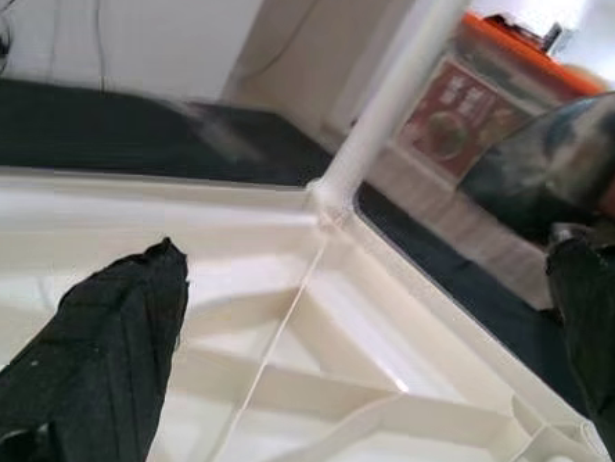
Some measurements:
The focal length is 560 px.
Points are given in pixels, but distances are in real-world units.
Operator: How much is the distance from the spot at (301, 405) to the spot at (409, 434)? A rough figure will do.
Robot: The spot at (301, 405) and the spot at (409, 434) are 74 mm apart.
Operator: I'd like the distance from the camera to the spot at (533, 150). A rough figure will do.
Robot: In this image, the depth of the spot at (533, 150) is roughly 963 mm.
Operator: I want to know how far the spot at (593, 318) is from the spot at (396, 311). A rough figure will do.
Robot: A straight line from the spot at (593, 318) to the spot at (396, 311) would be 388 mm long.
Operator: Roughly how much farther back than the spot at (301, 405) is the spot at (194, 128)? A rough figure will do.
Robot: Depth-wise, the spot at (194, 128) exceeds the spot at (301, 405) by 328 mm.
Operator: Looking at this photo, is the spot at (396, 311) or the spot at (409, 434) farther from where the picture was taken?
Robot: Looking at the spot at (396, 311) and the spot at (409, 434), the one further back is the spot at (396, 311).
